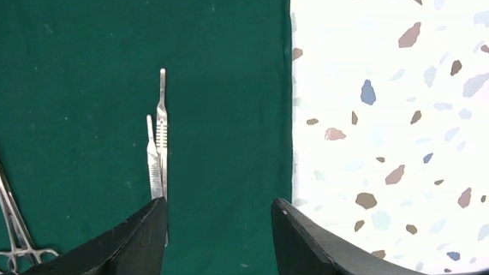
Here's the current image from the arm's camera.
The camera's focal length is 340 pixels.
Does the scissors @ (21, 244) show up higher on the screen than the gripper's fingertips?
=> Nope.
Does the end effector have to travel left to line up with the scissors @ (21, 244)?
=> Yep.
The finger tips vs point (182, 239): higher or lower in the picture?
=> In the picture, the finger tips appear higher than point (182, 239).
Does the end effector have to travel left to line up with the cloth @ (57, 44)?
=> Yep.
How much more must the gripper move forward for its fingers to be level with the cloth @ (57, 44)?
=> 158 millimetres along the approach axis.
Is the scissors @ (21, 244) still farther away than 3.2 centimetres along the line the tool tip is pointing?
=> Yep.
